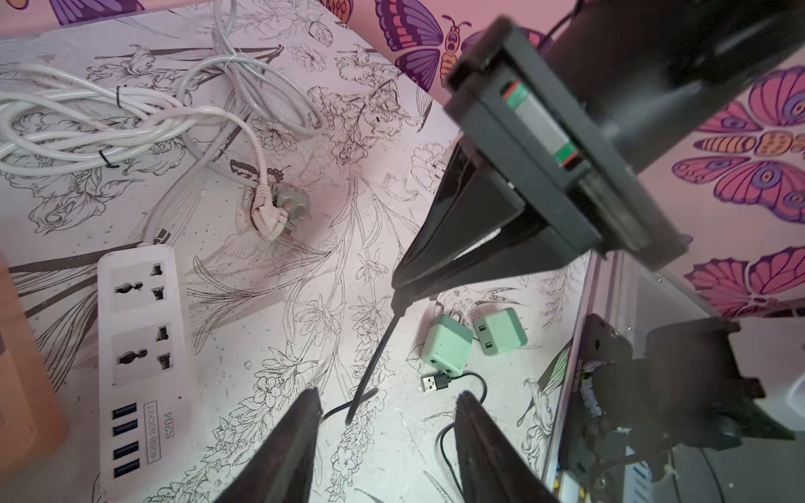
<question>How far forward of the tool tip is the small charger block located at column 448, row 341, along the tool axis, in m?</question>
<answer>0.154</answer>
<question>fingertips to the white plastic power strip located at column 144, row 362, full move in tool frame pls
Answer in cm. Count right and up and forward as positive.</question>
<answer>[-17.2, -6.9, 8.0]</answer>
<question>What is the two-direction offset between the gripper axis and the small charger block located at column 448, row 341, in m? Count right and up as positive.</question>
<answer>[0.061, -0.123]</answer>
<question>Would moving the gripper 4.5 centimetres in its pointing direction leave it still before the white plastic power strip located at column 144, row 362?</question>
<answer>yes</answer>
